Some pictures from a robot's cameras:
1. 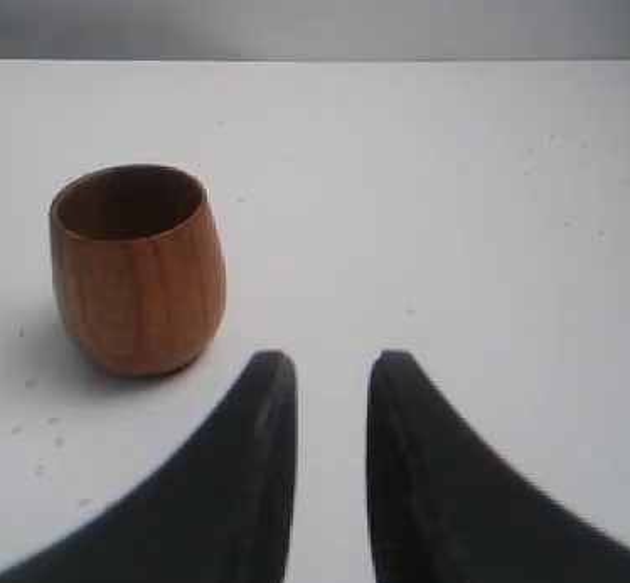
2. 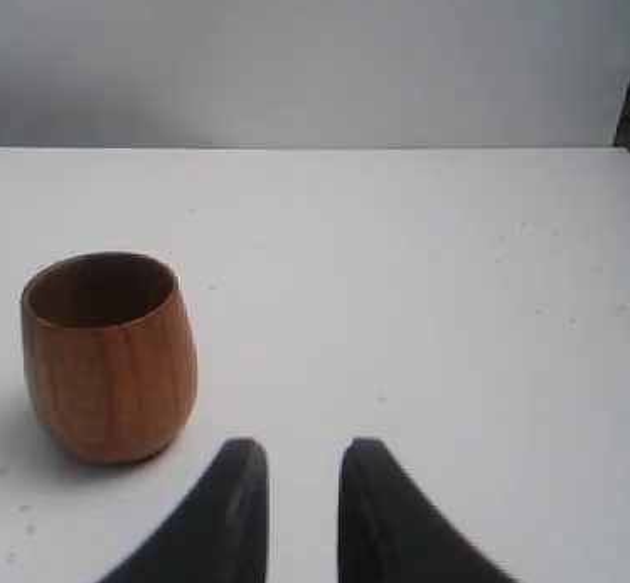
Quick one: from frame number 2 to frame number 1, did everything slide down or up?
up
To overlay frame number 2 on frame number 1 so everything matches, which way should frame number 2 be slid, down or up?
up
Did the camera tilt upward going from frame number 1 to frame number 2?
yes
